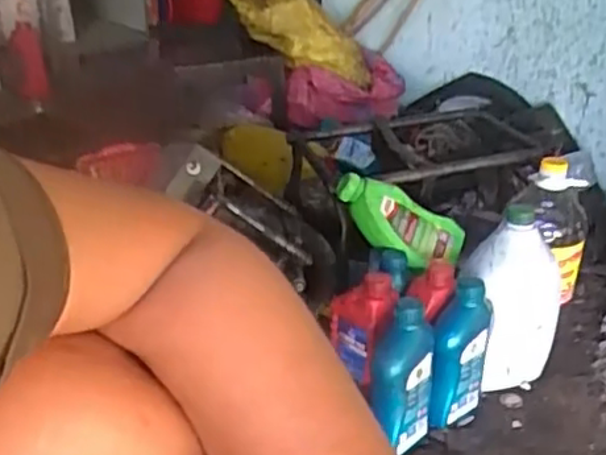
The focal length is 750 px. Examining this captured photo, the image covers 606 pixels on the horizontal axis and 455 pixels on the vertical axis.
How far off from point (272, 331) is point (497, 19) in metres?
1.675

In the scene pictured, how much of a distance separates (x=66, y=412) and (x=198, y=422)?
0.062m

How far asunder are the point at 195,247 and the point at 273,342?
0.196 feet

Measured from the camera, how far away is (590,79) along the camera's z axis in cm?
179.1

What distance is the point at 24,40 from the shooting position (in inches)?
86.51

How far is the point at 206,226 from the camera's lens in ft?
1.238

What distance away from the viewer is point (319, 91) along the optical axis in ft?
6.318

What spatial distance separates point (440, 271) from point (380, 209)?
5.39 inches

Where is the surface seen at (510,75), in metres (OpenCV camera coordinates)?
(0.534, -0.384, 1.922)

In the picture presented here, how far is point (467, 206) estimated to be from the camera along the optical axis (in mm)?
1709

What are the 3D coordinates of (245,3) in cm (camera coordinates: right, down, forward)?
(-12.7, -53.1, 192.5)

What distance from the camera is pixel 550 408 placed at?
120.5 centimetres

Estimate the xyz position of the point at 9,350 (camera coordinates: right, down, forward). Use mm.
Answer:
(-111, 48, 302)

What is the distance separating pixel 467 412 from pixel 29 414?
930 mm

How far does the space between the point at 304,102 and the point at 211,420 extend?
1.649 metres

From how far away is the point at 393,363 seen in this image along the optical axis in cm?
104.1

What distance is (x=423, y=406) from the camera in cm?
107.9

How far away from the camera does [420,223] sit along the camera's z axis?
1226 mm
